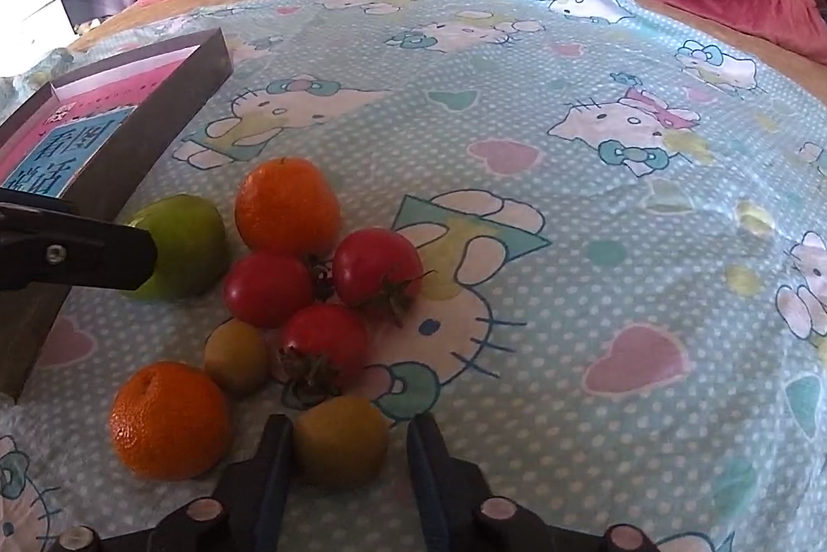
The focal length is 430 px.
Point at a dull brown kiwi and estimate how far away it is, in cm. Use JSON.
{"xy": [341, 439], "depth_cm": 10.8}
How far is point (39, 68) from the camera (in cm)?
42.3
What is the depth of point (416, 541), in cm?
10.0
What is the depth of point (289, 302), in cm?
14.3
